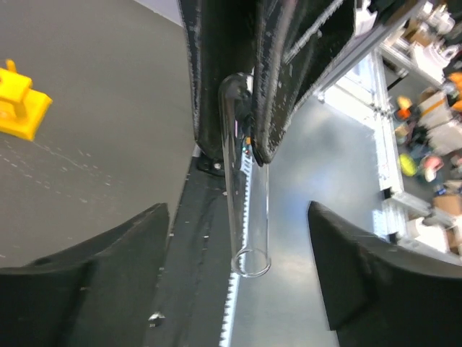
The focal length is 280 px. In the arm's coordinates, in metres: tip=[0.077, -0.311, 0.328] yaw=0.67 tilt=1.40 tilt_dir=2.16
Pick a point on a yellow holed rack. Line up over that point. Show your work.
Yellow holed rack: pixel (26, 122)
Where the gripper would land: (236, 210)
Error right in the picture ≈ -0.199 m
Error up in the picture ≈ 0.198 m
Picture right, in the arm's axes = (cos(yaw), sin(yaw)) = (cos(0.67), sin(0.67)) = (0.784, 0.621)
Picture up, in the arm's axes = (-sin(yaw), cos(yaw)) = (-0.621, 0.784)
Move = error right × picture right + error up × picture up = -0.199 × (0.784, 0.621) + 0.198 × (-0.621, 0.784) = (-0.279, 0.032) m
New position = tip + move = (0.077, -0.311) + (-0.279, 0.032) = (-0.202, -0.279) m
Length of the move = √((-0.279)² + 0.032²) = 0.281 m
Lined up before the move (within 0.02 m)? 0.281 ≥ 0.02, so no
